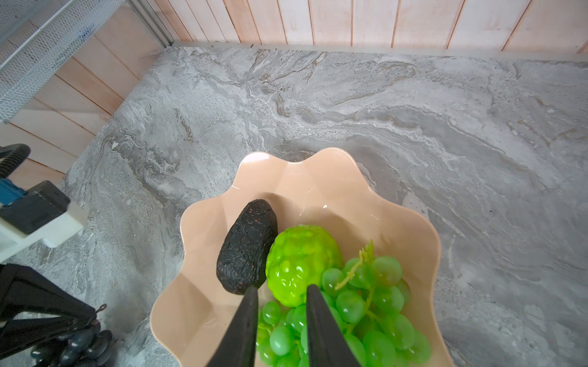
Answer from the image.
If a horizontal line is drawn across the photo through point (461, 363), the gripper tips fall above it.
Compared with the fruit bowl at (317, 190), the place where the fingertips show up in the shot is lower.
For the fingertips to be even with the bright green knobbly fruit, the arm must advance 6.2 cm.
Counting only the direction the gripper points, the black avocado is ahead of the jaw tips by 9.7 cm.
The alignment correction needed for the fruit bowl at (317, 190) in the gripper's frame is 4.3 cm to the right and 2.2 cm down.
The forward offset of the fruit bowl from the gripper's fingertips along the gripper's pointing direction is 13.3 cm.
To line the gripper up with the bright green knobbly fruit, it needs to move 2.2 cm to the right.
